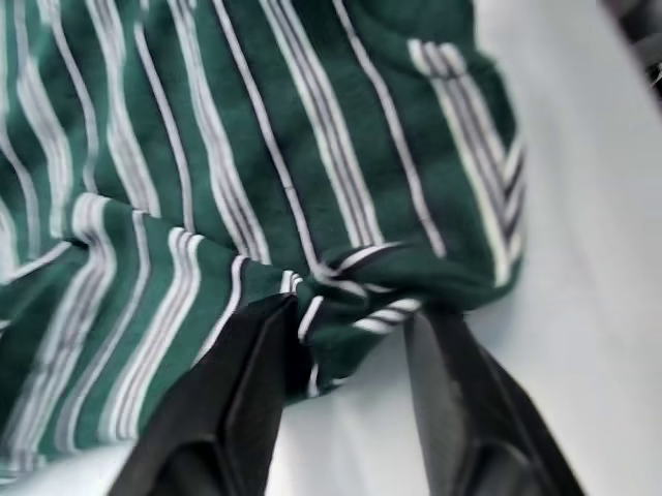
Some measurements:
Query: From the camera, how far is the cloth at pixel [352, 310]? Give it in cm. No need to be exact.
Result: 8 centimeters
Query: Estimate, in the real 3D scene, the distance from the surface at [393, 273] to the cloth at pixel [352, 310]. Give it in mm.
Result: 14 millimeters
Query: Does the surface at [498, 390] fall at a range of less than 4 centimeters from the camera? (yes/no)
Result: No
